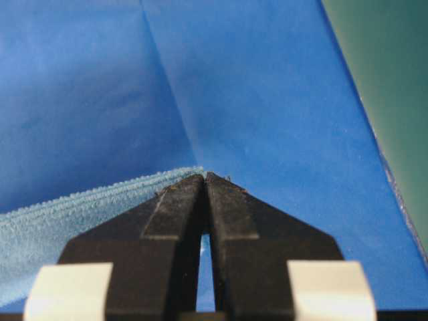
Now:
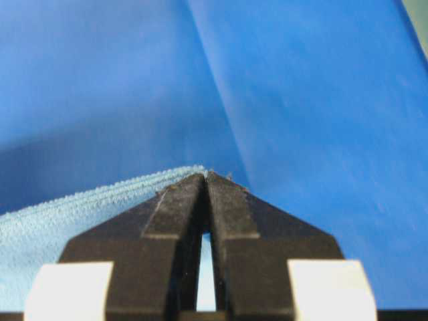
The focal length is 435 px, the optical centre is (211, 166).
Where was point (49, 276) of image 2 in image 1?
on the gripper
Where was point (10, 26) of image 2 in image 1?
out of view
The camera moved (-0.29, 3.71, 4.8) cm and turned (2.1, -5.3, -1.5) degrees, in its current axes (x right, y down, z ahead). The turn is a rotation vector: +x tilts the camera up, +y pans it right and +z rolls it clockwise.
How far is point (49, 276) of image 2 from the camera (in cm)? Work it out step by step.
Same point in image 1: it moves with the camera, so can't triangulate
Estimated depth ≈ 7.3 cm
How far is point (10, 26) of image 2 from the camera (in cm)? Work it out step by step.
Same point in image 1: out of view, so can't triangulate
Estimated depth ≈ 28.0 cm
